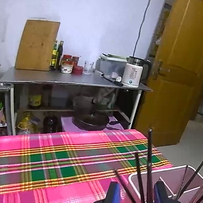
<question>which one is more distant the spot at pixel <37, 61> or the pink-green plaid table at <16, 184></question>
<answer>spot at pixel <37, 61></answer>
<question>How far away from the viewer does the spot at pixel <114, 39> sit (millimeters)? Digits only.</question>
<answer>1626</answer>
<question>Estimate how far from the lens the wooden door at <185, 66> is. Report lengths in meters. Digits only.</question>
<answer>1.586</answer>
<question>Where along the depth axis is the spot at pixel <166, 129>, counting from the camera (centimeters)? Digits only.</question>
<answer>186.3</answer>
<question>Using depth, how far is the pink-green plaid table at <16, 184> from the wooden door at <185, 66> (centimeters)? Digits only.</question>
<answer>173.0</answer>
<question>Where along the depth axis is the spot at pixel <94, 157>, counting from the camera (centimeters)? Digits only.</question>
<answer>49.0</answer>
